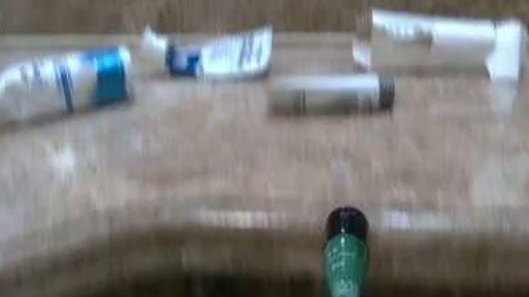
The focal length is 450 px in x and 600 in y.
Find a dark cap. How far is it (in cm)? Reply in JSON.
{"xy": [347, 219], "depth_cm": 24.5}
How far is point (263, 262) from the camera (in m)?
0.29
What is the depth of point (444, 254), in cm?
27.5
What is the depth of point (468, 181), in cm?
31.1
